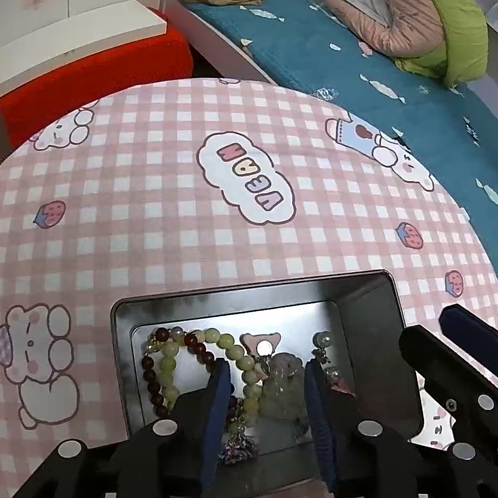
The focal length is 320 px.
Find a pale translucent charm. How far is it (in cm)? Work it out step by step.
Pixel: (284, 390)
Edges: (282, 421), (294, 354)
Apparent size = √((294 - 282)² + (421 - 354)²) = 68 px
Real size ≈ 4.3 cm
Distance from the camera = focal length · real size / apparent size = 320 · 4.3 / 68 = 20.2 cm
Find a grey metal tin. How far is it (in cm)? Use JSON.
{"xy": [391, 349], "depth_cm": 17.1}
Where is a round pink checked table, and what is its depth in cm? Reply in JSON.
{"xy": [163, 204], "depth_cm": 21.2}
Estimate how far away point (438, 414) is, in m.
0.226
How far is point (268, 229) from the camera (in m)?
0.229
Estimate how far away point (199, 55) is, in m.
0.940
